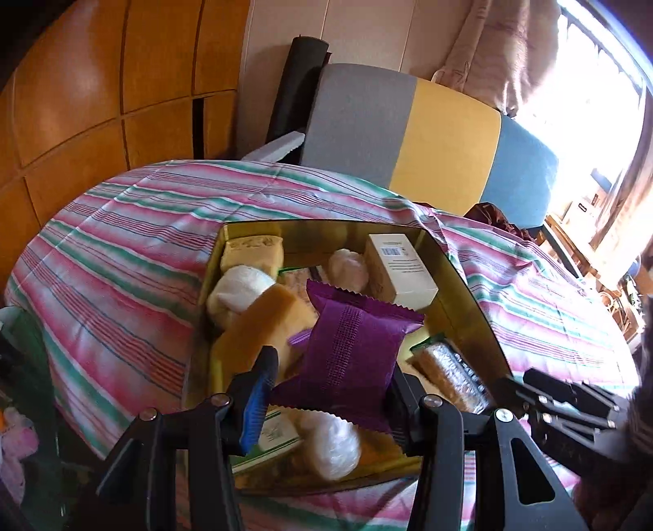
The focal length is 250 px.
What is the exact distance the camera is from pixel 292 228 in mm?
307

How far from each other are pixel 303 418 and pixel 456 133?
1.034 m

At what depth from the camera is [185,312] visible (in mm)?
244

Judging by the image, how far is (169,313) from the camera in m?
0.238

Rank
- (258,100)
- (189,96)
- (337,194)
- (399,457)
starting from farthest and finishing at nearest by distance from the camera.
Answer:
(258,100), (189,96), (337,194), (399,457)

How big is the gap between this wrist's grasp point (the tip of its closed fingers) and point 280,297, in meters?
0.073

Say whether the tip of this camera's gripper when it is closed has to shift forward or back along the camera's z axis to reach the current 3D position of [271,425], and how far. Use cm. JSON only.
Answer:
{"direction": "forward", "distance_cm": 2.1}

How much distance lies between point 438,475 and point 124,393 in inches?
10.01

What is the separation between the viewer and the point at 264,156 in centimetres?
64.1

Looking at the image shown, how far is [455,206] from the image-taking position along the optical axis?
894mm

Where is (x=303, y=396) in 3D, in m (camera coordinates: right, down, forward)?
(-0.008, 0.043, 0.090)

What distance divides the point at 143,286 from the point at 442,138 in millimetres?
1018

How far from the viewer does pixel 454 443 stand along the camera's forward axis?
2.01 inches

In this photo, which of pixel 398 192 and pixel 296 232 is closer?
pixel 296 232

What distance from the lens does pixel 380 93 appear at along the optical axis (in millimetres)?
736

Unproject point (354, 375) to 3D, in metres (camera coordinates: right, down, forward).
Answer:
(0.011, 0.033, 0.089)

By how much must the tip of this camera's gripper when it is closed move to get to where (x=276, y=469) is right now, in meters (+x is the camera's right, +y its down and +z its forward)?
(-0.035, 0.100, 0.016)

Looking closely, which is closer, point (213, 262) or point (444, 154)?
point (213, 262)

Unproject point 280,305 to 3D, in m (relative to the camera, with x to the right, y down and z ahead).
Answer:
(-0.033, 0.015, 0.185)

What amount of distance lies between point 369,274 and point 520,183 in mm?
985

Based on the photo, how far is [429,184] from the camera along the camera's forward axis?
0.875m

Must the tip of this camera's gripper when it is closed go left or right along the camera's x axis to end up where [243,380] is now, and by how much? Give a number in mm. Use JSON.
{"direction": "left", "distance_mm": 30}

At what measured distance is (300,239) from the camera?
0.320 meters

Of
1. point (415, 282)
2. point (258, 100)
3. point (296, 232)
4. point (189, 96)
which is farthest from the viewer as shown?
point (258, 100)

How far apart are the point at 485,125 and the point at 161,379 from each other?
1.179 metres

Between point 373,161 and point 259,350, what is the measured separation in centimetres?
92.1

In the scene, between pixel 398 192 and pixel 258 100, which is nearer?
pixel 398 192
